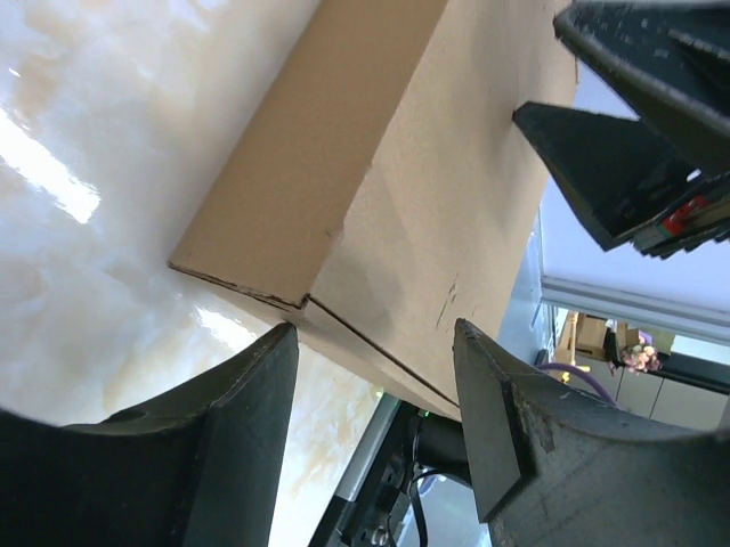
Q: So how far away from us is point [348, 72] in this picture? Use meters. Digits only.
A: 0.15
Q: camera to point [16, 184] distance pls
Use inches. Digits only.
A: 4
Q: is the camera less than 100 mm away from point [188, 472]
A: Yes
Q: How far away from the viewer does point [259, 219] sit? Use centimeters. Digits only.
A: 14
